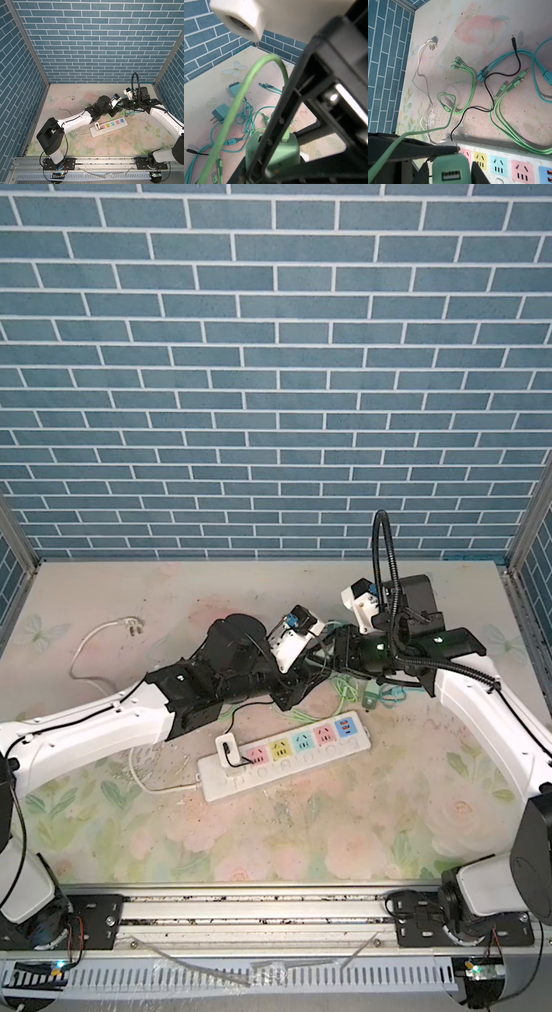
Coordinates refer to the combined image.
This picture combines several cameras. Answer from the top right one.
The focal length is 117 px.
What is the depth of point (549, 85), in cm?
21.5
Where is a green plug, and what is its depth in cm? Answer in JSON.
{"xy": [450, 177], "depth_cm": 7.4}
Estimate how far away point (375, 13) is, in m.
0.594
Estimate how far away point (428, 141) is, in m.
0.464
